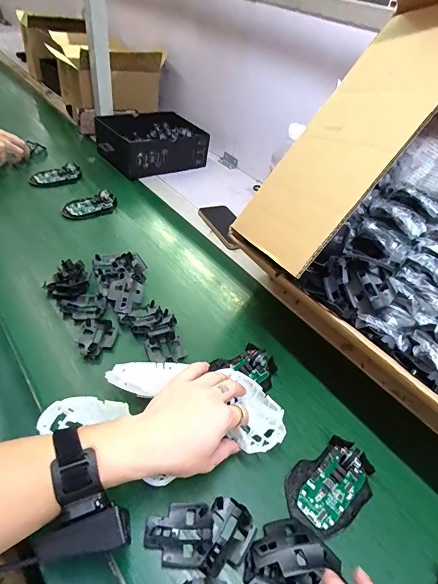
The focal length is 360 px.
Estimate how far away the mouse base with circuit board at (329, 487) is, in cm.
40.1
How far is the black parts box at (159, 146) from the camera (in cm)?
96.3
